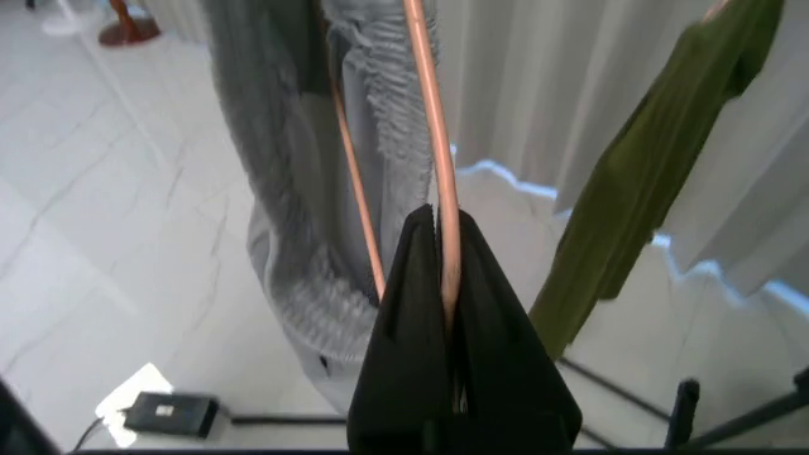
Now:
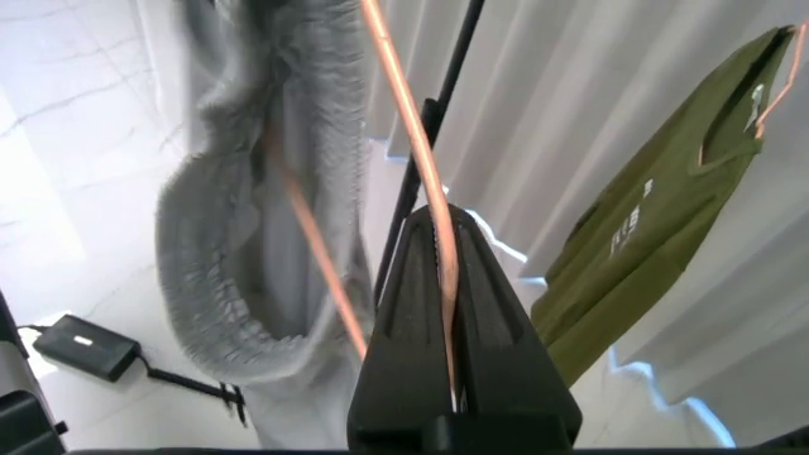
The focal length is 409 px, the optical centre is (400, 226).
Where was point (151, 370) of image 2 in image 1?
[233, 418]
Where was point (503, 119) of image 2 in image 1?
[489, 59]
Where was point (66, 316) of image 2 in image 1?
[141, 394]
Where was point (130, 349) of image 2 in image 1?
[209, 405]
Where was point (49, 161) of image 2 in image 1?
[74, 250]
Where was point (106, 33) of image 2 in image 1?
[79, 105]
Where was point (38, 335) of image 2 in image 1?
[125, 417]
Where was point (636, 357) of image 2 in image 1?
[698, 258]
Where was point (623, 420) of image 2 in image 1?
[702, 326]
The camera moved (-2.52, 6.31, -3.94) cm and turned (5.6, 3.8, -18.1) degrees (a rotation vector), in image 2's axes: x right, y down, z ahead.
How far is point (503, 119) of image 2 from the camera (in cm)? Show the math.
Same point in image 1: (489, 59)
Lens distortion: small
Corrected for the turn = (489, 59) rotated by (-5.6, -3.8, 18.1) degrees = (498, 135)
Shift in y = 135 − 119 = 16 px
Pixels from centre = 135 − 226 = -91 px
Depth = (focal length × move down − pixels from centre × move ahead) ÷ shift = (409 × 6.31 − (-91) × (-3.94)) ÷ 16 = (2580.79 − 358.54) ÷ 16 = 2222.25 ÷ 16 = 138.9 cm
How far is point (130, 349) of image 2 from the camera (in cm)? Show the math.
Same point in image 1: (209, 405)
Lens distortion: small
Corrected for the turn = (209, 405) rotated by (-5.6, -3.8, 18.1) degrees = (109, 382)
Shift in y = 382 − 349 = 33 px
Pixels from centre = 382 − 226 = 156 px
Depth = (focal length × move down − pixels from centre × move ahead) ÷ shift = (409 × 6.31 − 156 × (-3.94)) ÷ 33 = (2580.79 − (-614.64)) ÷ 33 = 3195.43 ÷ 33 = 96.8 cm
